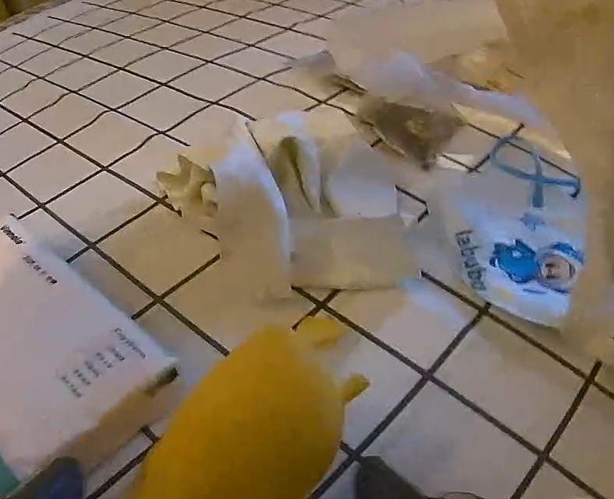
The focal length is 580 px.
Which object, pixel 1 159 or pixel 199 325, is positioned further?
pixel 1 159

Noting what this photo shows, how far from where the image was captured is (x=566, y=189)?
0.26 meters

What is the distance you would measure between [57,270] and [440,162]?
0.18m

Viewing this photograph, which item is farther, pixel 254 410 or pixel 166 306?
pixel 166 306

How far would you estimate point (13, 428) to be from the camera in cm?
14.8

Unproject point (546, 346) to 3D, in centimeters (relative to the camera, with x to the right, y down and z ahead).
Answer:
(8.8, 3.2, 19.8)

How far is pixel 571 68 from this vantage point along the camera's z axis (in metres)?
0.13

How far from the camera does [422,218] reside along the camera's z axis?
0.25 metres

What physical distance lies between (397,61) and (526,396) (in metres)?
0.20

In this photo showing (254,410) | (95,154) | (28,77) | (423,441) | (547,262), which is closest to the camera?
(254,410)

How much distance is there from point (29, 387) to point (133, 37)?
0.33 metres

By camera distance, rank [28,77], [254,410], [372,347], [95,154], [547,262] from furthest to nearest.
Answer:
[28,77] > [95,154] > [547,262] > [372,347] > [254,410]

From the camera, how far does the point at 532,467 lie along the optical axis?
0.535ft

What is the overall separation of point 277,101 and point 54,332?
0.20 meters

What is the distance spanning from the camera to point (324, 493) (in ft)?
0.52

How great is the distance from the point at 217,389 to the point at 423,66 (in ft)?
0.80

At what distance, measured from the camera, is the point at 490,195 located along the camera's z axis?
0.848ft

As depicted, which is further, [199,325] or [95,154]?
[95,154]

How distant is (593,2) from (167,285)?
0.578ft

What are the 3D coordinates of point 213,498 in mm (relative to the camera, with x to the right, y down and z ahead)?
(-22, 60, 131)

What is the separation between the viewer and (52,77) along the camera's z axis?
372mm

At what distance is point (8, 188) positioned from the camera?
0.902ft

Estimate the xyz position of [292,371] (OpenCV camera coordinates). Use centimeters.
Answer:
(-0.3, 3.1, 14.8)
